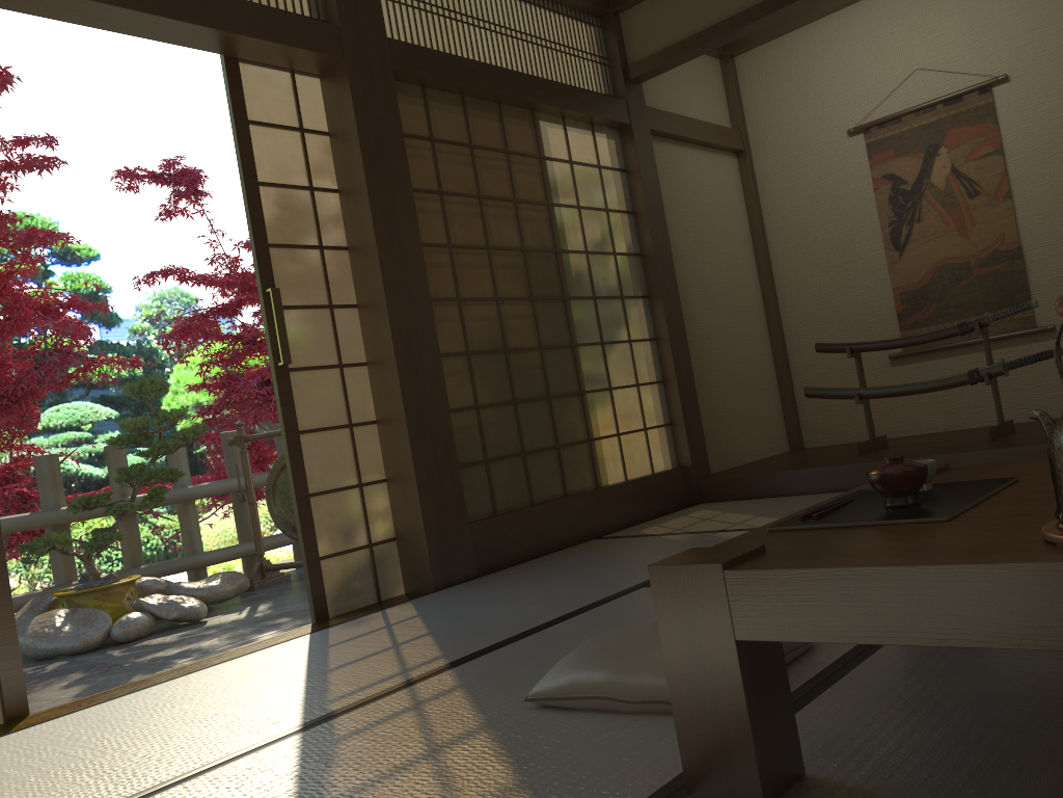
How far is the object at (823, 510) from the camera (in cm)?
167.2
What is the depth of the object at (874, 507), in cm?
162.6
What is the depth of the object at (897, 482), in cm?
157.3
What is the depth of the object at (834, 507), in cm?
166.0
